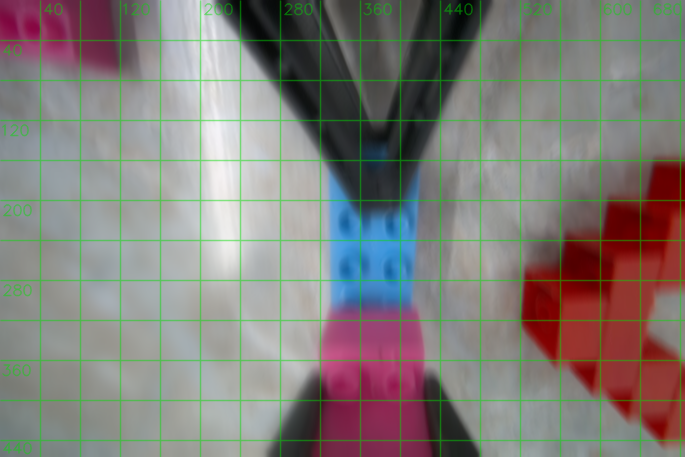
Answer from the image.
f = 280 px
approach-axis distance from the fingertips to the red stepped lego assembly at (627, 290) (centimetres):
3.3
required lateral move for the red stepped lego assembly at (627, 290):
right
